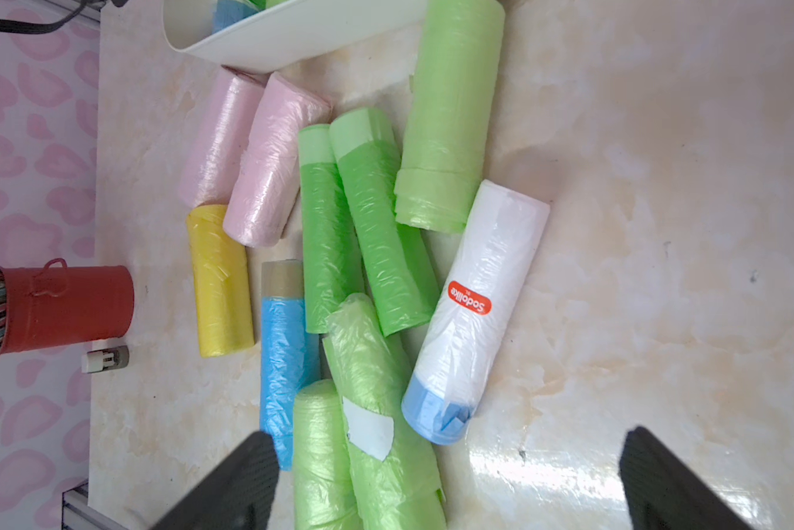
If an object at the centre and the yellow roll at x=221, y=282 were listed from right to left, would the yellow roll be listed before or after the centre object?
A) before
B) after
B
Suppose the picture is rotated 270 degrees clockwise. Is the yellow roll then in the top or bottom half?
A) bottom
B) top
A
